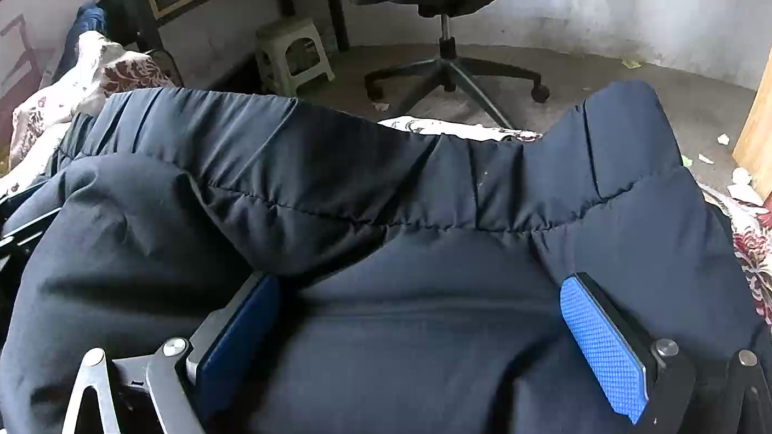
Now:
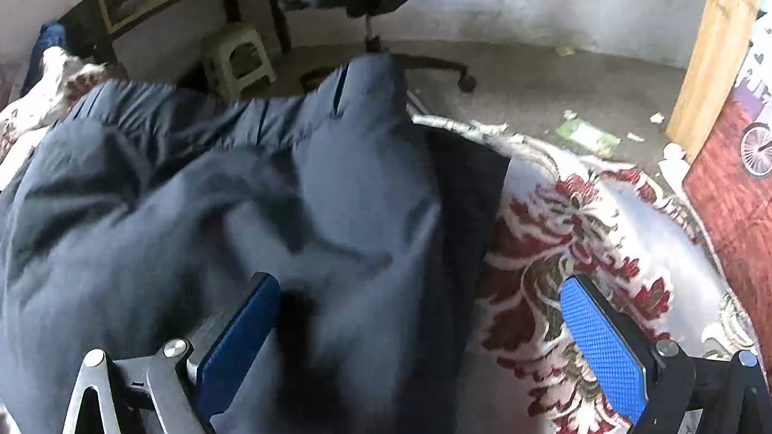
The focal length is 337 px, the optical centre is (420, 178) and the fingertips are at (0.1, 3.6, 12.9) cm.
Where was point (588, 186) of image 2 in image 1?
[761, 242]
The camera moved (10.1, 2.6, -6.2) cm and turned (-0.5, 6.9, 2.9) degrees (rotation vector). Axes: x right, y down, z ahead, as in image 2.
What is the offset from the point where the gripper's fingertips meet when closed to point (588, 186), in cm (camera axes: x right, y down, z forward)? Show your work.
In image 1: (761, 242)
Lens distortion: too large to triangulate
Depth by eye ≈ 23.4 cm
Right of the camera ≈ 12.7 cm
Down from the camera ≈ 0.6 cm
Offset = (right, down, depth) - fingertips = (12.7, 0.6, 23.4) - (0.1, 3.6, 12.9) = (12.6, -3.0, 10.5) cm
Between the fingers? no
